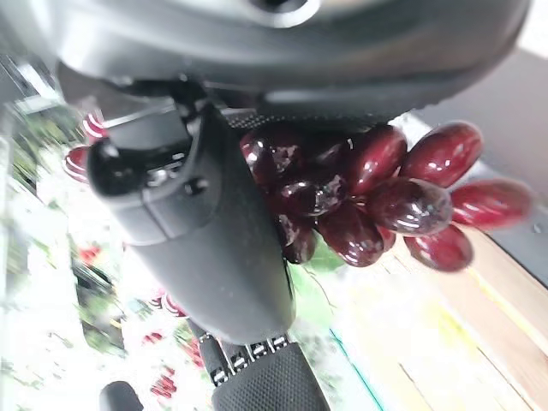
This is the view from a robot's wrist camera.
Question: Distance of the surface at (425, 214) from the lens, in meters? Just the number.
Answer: 0.088

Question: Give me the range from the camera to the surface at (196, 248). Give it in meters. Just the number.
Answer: 0.064

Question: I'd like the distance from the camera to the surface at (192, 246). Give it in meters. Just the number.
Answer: 0.064

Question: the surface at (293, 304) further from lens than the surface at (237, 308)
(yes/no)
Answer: Yes.

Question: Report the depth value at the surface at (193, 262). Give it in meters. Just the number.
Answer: 0.067

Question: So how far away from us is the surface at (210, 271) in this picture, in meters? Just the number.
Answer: 0.070

